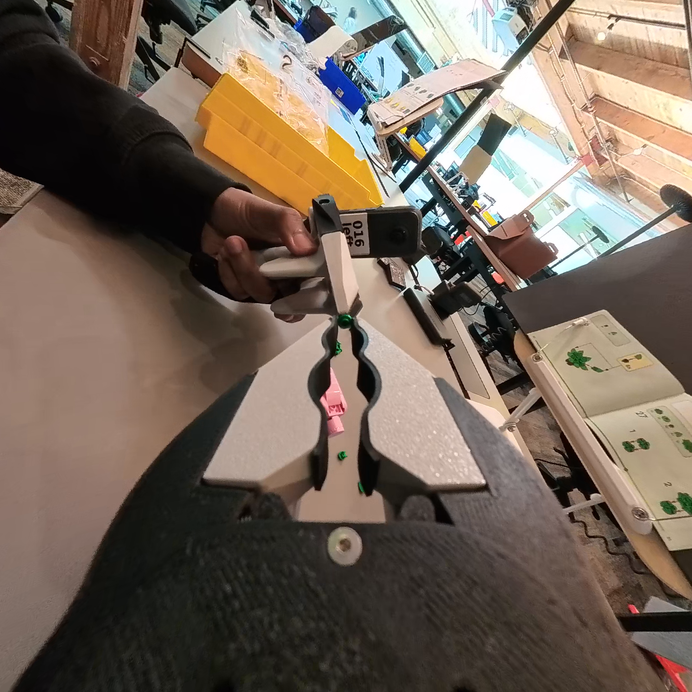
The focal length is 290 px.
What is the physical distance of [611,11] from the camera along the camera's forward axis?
12.479 ft

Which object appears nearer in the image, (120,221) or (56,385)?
(56,385)

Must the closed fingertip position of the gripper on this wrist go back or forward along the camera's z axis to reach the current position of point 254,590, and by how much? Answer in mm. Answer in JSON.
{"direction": "back", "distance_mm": 108}

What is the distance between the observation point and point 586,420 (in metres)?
0.349

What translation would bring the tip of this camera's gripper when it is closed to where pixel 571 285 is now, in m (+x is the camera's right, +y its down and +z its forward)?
(0.349, -0.078, 0.296)

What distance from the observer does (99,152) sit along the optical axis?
22.9 centimetres

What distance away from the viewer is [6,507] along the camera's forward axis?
13.3 centimetres

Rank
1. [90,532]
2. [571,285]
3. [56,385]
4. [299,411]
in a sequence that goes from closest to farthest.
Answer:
[299,411] → [90,532] → [56,385] → [571,285]

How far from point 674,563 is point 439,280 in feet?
2.372

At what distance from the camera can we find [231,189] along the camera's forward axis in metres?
0.244

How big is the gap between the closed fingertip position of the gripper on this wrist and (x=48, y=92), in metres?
0.287

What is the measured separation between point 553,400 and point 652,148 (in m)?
7.260

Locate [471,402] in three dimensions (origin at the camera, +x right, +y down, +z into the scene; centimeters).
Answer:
(22.3, 10.1, 51.8)

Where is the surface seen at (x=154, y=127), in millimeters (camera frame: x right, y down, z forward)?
(-162, -185, 245)

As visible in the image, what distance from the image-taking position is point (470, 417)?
8.0 cm

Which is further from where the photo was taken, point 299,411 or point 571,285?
point 571,285

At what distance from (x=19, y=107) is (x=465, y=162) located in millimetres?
3083

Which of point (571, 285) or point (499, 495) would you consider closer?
point (499, 495)

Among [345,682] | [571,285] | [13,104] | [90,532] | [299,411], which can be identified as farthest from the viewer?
[571,285]

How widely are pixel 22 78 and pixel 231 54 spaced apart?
0.349 meters

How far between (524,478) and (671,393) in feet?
1.378

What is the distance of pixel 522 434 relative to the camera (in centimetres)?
261.4

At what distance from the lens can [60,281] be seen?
0.201m

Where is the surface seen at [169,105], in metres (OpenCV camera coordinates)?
(-0.262, -0.357, 0.431)

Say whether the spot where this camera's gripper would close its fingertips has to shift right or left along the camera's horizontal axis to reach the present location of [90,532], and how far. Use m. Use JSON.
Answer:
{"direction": "left", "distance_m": 0.128}

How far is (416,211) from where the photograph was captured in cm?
26.2

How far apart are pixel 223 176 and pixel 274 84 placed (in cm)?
37.3
